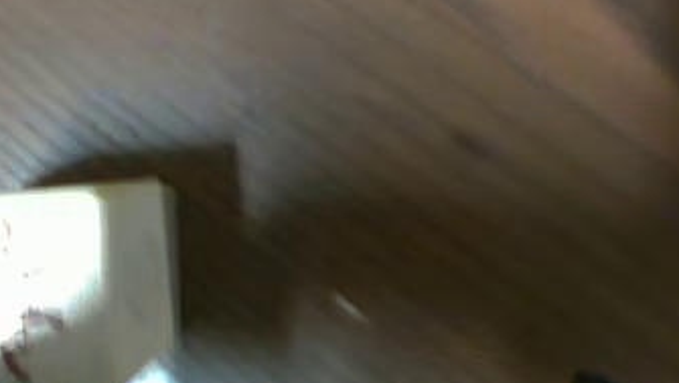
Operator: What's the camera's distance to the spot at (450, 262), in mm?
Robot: About 119 mm.
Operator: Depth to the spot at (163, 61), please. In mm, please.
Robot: About 118 mm.
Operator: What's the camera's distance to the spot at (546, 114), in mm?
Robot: About 117 mm.
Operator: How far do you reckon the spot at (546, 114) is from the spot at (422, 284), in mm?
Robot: About 36 mm.
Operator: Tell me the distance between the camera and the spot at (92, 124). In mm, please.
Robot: About 119 mm.
